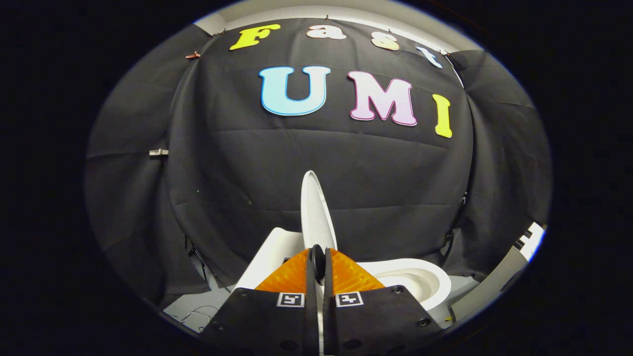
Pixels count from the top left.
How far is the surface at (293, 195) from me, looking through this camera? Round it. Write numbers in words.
Twenty-seven inches.
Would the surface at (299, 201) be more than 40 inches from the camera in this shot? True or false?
False.
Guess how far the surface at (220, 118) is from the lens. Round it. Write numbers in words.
Twenty-three inches.
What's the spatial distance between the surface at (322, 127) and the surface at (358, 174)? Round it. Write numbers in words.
Eleven inches.
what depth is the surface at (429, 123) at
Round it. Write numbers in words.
Twenty-seven inches.
